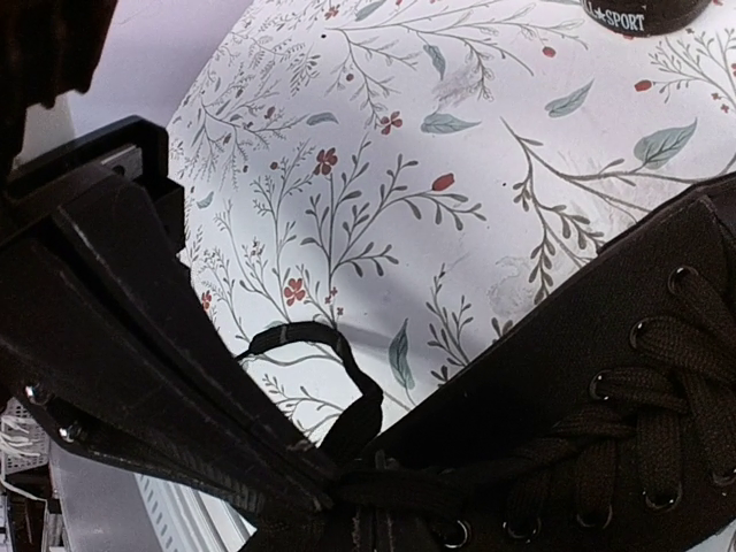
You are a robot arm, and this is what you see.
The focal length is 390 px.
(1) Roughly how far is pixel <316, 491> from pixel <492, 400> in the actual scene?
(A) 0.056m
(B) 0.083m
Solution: A
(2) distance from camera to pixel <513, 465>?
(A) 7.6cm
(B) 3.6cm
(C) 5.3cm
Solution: A
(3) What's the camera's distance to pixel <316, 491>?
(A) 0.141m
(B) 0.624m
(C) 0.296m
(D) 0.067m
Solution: D
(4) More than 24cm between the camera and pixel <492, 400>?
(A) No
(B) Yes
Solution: A
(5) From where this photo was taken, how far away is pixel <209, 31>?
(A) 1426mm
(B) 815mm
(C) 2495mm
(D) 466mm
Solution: D
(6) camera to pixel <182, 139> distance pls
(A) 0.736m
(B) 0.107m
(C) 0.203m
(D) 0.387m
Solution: D
